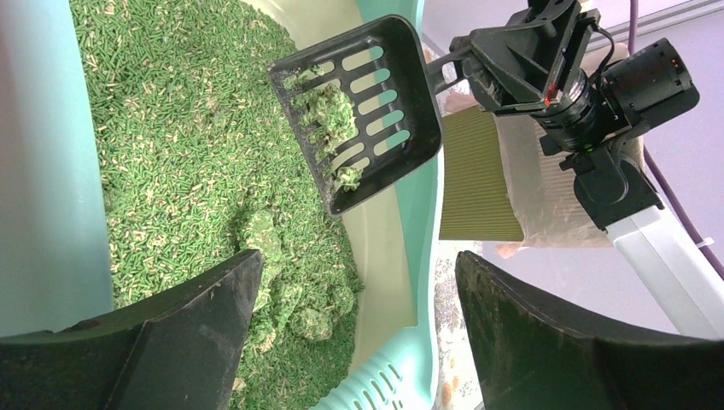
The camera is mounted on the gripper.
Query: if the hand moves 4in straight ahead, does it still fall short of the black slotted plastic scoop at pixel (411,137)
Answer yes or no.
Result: yes
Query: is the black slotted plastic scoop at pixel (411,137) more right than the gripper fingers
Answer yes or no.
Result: yes
